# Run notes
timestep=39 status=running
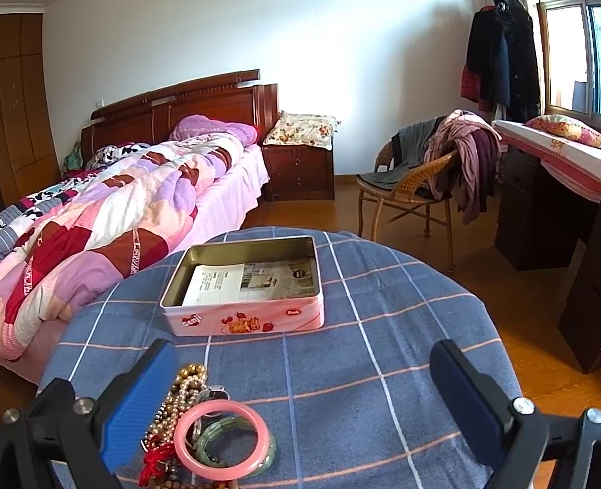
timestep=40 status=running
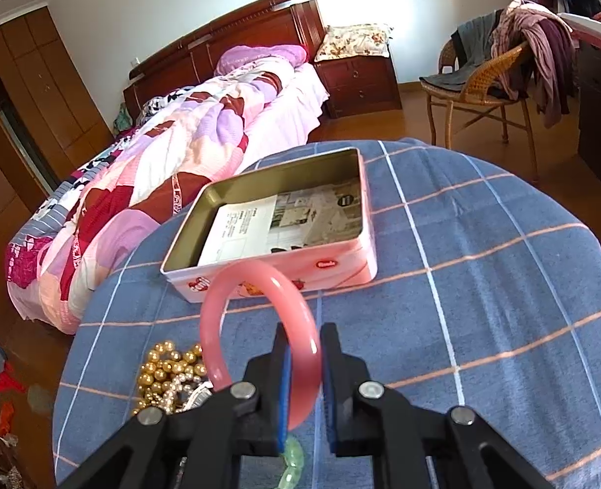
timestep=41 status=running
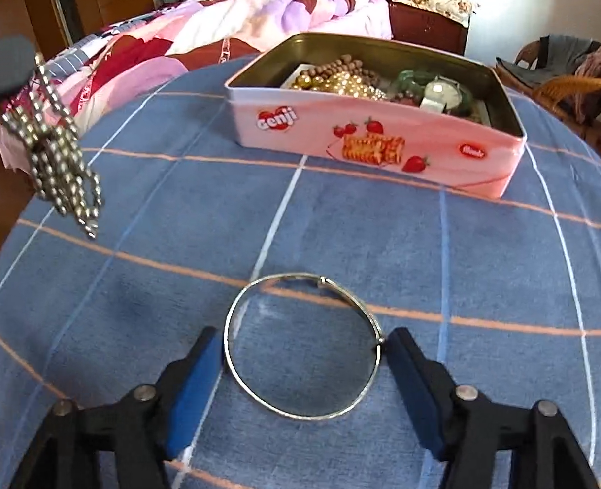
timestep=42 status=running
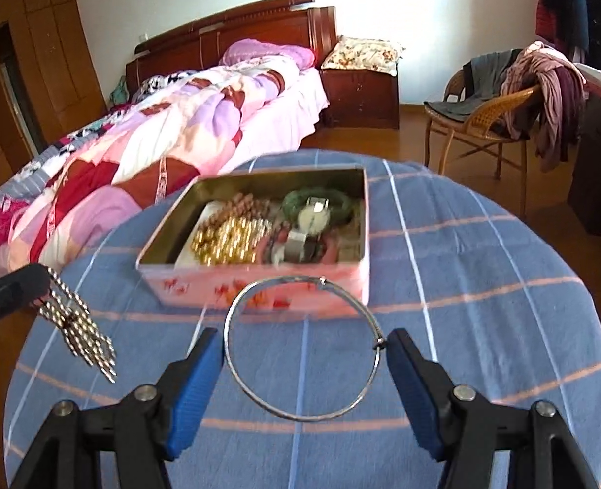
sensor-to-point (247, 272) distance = 8.5 inches
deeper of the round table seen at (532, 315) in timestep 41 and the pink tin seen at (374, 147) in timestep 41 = the pink tin
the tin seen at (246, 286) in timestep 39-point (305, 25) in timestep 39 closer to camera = the tin seen at (246, 286) in timestep 39
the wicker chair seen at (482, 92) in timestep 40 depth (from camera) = 32.3 inches
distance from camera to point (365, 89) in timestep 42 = 72.2 inches
